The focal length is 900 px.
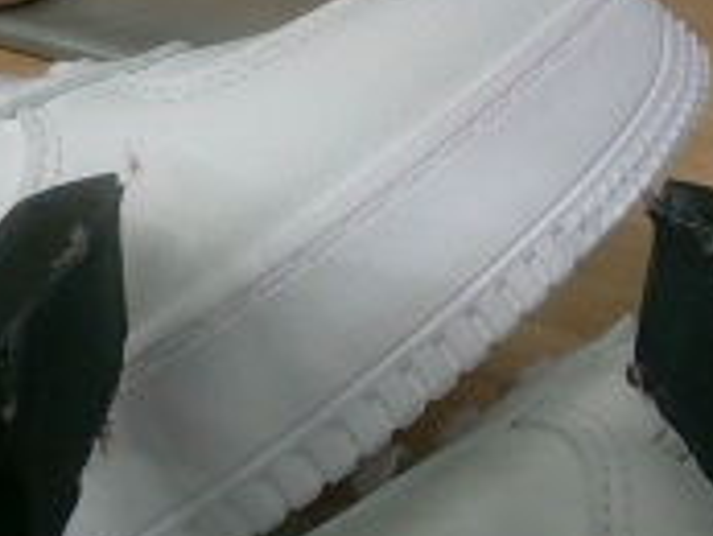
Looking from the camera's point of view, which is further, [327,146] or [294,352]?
[327,146]

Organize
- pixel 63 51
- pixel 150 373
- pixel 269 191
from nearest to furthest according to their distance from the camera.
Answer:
pixel 150 373 → pixel 269 191 → pixel 63 51

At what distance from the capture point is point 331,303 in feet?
0.452

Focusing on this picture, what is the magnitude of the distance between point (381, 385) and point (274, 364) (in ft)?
0.052

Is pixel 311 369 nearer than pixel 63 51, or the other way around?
pixel 311 369

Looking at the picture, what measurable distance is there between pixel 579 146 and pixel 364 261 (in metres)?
0.050

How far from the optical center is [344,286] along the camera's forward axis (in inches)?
5.49

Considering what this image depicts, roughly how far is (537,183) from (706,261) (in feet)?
0.219

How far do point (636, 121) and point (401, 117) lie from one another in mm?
46

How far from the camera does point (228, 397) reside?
127mm

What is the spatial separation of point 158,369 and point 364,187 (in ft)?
0.156

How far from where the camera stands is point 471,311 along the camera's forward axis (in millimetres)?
142

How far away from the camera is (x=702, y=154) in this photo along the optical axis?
0.260 meters

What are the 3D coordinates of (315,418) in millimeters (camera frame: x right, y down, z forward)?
(-6, 21, 128)

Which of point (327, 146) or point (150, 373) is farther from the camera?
point (327, 146)

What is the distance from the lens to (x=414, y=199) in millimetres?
151

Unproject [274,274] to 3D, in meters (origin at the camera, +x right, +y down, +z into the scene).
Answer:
(-0.013, 0.001, 0.139)

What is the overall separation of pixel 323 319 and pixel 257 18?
0.621 feet

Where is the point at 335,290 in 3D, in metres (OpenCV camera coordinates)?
(-0.003, 0.003, 0.139)

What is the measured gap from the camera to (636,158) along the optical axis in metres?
0.168

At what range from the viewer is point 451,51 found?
0.169 m

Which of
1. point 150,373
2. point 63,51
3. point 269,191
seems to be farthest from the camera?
point 63,51

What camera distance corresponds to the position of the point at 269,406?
12.8 centimetres
